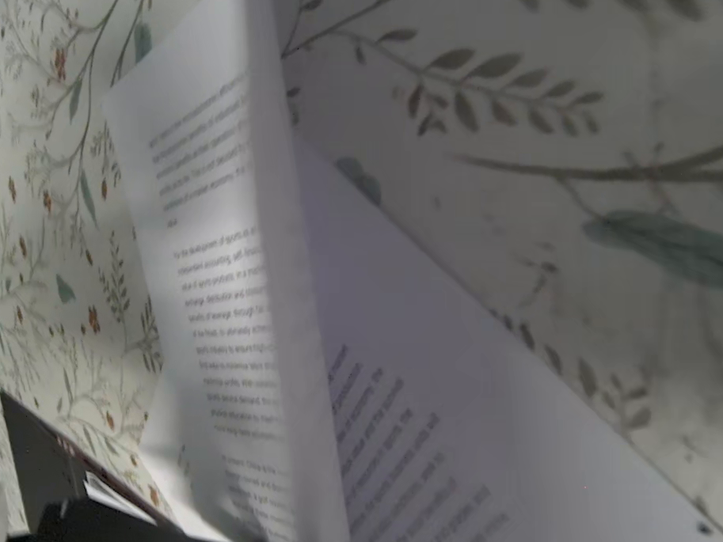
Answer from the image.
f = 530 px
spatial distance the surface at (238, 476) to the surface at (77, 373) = 7 inches
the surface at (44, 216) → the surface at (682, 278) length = 14 inches
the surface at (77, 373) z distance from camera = 13 inches
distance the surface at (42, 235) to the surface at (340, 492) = 11 inches
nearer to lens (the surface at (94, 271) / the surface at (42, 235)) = The surface at (94, 271)
